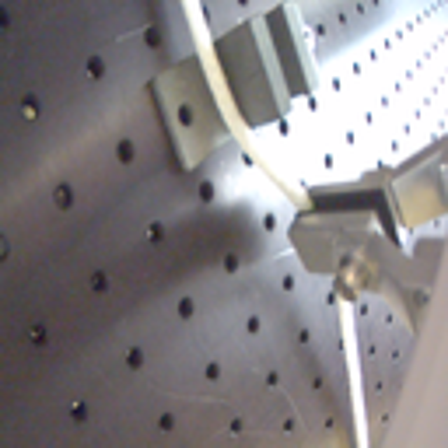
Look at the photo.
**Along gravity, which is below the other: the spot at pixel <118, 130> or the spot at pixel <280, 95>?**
The spot at pixel <118, 130> is lower.

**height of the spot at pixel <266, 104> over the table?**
Its height is 2.4 centimeters.

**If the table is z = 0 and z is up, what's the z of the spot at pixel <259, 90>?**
Its height is 2.3 centimeters.

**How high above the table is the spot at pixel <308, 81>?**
Its height is 2.9 centimeters.

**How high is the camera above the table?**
The camera is at 12.3 centimeters.

